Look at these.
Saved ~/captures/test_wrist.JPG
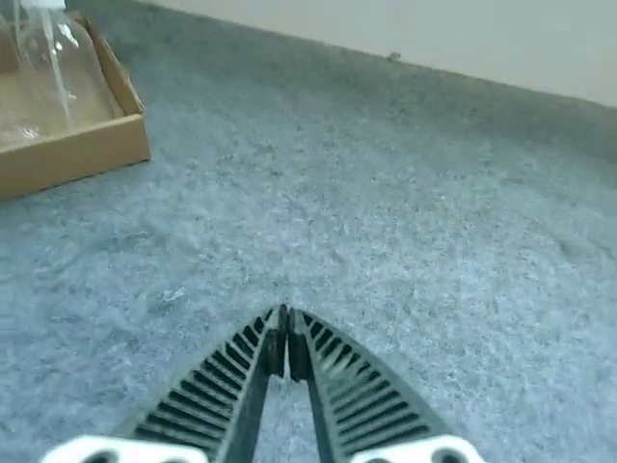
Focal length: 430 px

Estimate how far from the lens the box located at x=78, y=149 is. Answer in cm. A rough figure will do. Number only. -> 29
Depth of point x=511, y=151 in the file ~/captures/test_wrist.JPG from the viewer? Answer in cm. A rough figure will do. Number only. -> 39
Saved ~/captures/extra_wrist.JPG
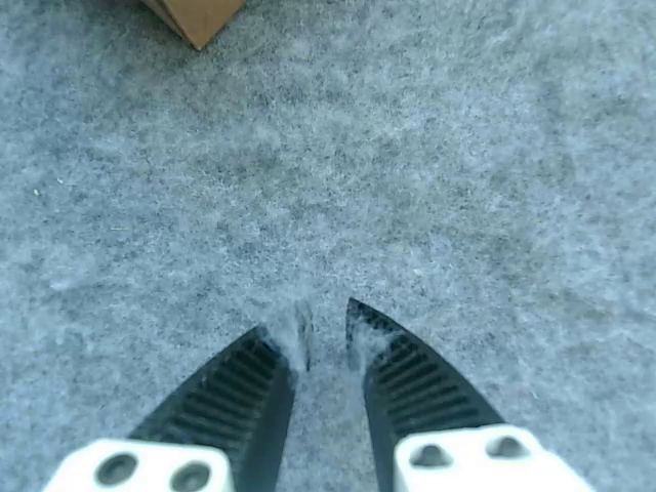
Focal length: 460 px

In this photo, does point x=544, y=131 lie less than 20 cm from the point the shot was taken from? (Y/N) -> Y
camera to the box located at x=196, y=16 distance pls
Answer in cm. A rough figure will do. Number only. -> 13
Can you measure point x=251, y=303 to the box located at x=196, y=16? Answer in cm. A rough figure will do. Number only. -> 8
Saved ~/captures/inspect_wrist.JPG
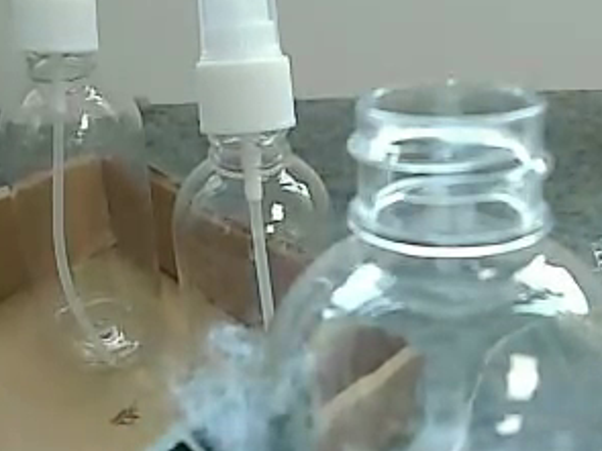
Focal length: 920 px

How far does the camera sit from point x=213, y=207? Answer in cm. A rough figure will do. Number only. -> 23
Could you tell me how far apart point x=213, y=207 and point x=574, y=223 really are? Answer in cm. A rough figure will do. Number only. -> 21
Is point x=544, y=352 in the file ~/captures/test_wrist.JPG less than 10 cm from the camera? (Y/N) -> N
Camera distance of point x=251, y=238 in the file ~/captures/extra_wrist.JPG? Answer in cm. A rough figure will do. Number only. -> 14
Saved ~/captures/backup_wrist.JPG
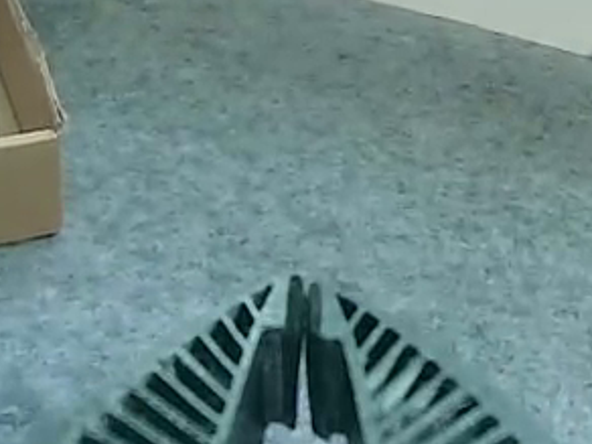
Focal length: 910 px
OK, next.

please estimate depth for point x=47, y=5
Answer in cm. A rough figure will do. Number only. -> 43
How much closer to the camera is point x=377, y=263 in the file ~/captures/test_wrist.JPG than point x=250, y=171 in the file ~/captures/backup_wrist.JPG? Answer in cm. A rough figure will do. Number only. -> 5
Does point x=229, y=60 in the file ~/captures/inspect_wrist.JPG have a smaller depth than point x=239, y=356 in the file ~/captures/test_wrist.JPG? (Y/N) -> N
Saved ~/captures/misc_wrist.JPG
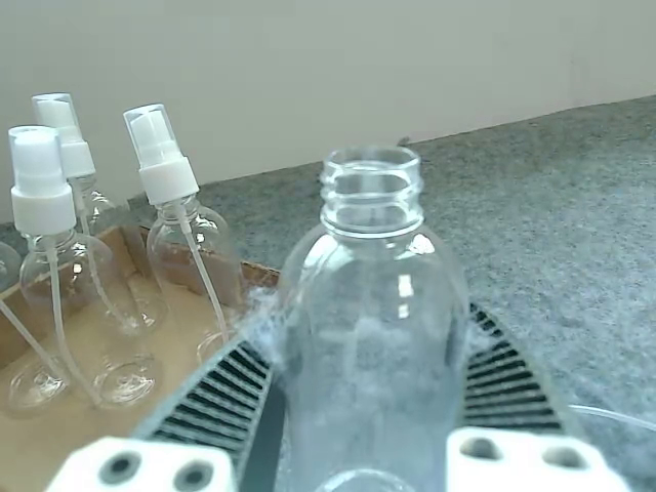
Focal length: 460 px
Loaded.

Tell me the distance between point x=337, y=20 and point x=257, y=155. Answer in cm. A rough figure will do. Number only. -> 14
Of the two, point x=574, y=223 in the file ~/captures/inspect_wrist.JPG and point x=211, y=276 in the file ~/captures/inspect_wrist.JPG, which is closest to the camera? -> point x=211, y=276 in the file ~/captures/inspect_wrist.JPG
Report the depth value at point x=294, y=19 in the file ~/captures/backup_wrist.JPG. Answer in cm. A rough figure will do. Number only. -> 44
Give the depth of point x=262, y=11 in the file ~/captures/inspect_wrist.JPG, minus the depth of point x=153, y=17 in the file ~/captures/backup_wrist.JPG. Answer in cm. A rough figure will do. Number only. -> -21
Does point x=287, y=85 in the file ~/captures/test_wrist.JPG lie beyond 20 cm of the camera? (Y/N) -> Y
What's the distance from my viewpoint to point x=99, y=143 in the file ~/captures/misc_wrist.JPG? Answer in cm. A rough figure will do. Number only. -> 41
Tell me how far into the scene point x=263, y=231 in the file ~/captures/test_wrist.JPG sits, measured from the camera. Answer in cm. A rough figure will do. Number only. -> 30
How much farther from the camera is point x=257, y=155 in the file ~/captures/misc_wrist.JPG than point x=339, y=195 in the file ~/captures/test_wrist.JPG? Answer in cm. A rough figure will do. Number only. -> 12
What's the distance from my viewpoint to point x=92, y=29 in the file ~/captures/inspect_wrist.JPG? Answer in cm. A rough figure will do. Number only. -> 26
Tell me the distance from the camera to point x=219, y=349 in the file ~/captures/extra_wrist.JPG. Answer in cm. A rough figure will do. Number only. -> 14
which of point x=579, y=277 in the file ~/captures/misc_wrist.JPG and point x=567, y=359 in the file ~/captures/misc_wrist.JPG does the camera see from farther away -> point x=579, y=277 in the file ~/captures/misc_wrist.JPG
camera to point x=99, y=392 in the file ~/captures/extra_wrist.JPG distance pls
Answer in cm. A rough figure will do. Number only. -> 14
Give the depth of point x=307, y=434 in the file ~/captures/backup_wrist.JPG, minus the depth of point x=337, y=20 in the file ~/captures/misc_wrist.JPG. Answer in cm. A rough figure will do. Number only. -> -15
